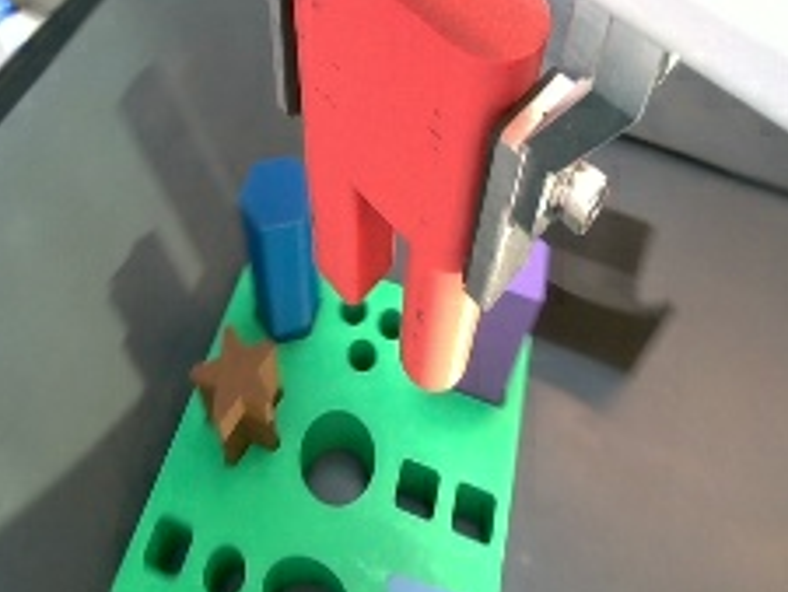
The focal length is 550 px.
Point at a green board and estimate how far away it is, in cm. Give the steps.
Location: (436, 509)
Edge pixels: (180, 423), (503, 559)
Size in pixels = √((503 - 180)² + (559 - 423)²) = 350 px
Physical size ≈ 22.8 cm
Depth = focal length · physical size / size in pixels = 550 · 22.8 / 350 = 35.8 cm
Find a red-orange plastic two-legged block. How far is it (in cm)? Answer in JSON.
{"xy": [415, 40], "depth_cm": 11.4}
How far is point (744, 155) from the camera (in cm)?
58.2
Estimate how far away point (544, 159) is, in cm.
10.2
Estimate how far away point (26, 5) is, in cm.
73.5
